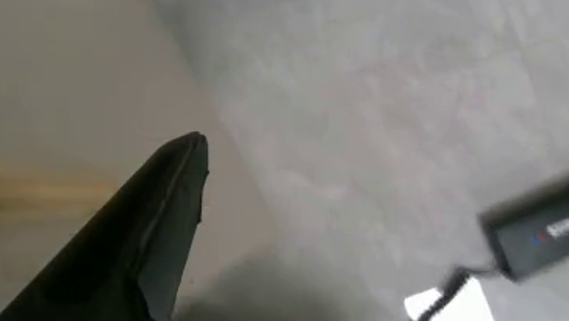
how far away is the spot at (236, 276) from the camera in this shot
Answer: approx. 32.0in
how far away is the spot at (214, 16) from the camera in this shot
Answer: approx. 33.4in
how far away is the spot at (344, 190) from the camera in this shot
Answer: approx. 31.8in
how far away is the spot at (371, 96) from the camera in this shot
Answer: approx. 31.8in
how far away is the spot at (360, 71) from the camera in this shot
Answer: approx. 32.0in
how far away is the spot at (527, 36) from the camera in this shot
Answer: approx. 31.0in
